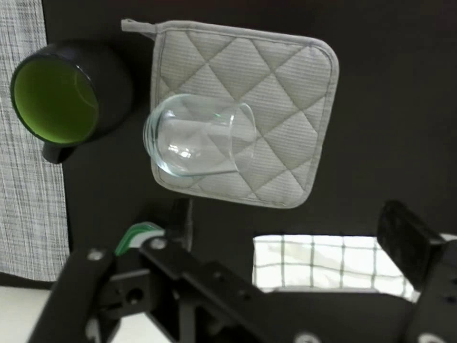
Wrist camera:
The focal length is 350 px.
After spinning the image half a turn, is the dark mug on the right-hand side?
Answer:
yes
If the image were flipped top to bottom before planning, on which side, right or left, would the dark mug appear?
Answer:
left
